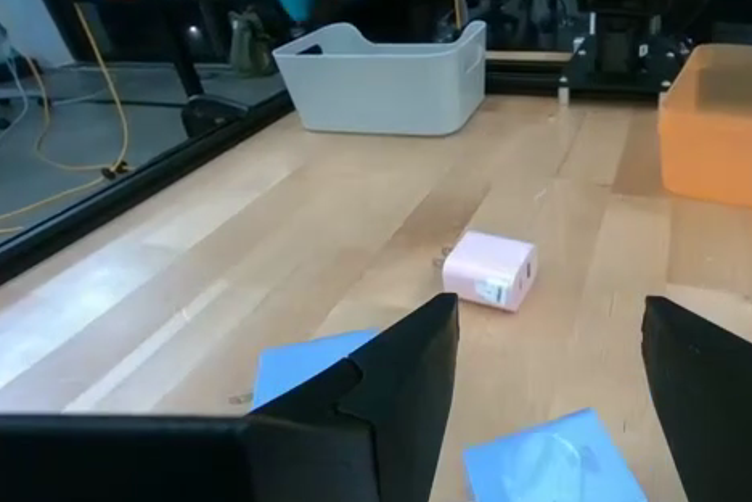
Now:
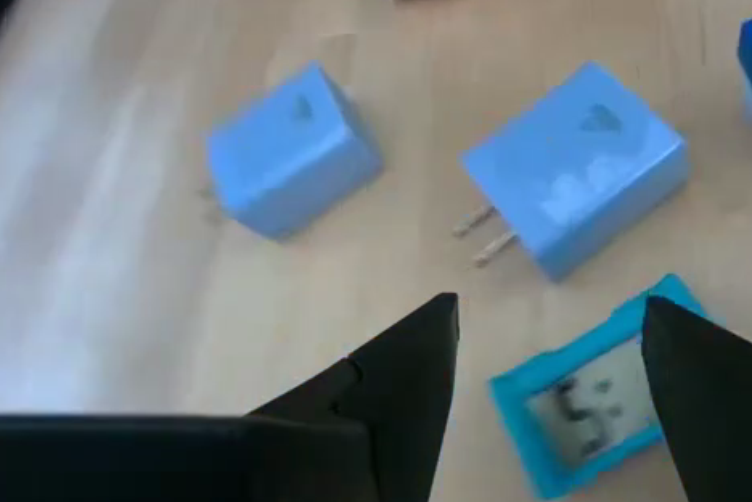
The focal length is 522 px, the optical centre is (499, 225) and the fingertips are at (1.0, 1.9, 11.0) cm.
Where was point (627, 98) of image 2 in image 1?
[610, 451]
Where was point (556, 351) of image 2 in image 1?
out of view
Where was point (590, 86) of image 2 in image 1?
[583, 428]
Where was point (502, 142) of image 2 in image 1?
[499, 446]
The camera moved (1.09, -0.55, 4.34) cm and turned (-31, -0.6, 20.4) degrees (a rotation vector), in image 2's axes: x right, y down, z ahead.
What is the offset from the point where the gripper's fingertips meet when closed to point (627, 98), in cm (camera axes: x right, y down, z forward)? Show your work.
In image 1: (610, 451)
Lens distortion: small, but there's too little parallax to triangulate reliably
Depth ~ 15.7 cm
Right of the camera = (x - centre x) * depth / focal length = (627 - 499) * 15.7 / 522 = 3.8 cm
Down from the camera = (y - centre y) * depth / focal length = (98 - 225) * 15.7 / 522 = -3.8 cm
Offset = (right, down, depth) - fingertips = (3.8, -3.8, 15.7) - (1.0, 1.9, 11.0) = (2.8, -5.7, 4.7) cm
Between the fingers? no
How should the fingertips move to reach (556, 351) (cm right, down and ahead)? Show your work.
In image 1: out of view, so can't triangulate
Depth ~ 14.9 cm
Right of the camera = (x - centre x) * depth / focal length = (556 - 499) * 14.9 / 522 = 1.6 cm
Down from the camera = (y - centre y) * depth / focal length = (351 - 225) * 14.9 / 522 = 3.6 cm
Offset = (right, down, depth) - fingertips = (1.6, 3.6, 14.9) - (1.0, 1.9, 11.0) = (0.6, 1.7, 3.9) cm
Between the fingers? no
